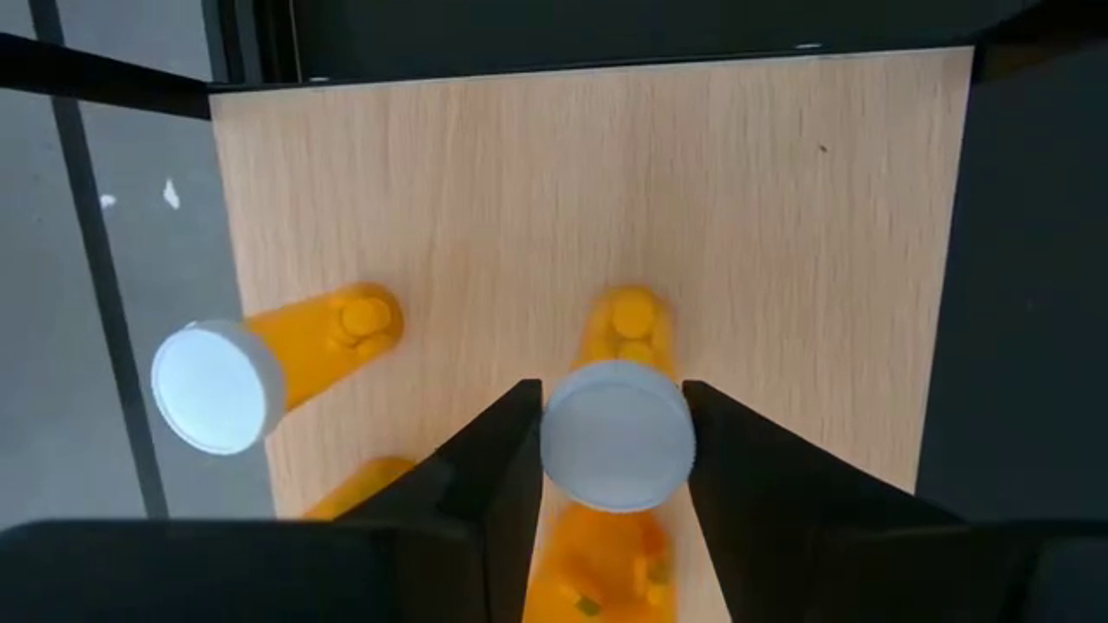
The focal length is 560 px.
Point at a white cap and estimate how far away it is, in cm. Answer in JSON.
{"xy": [617, 435], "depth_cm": 8.7}
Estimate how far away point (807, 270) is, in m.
0.136
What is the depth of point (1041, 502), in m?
0.178
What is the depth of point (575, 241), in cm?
14.5
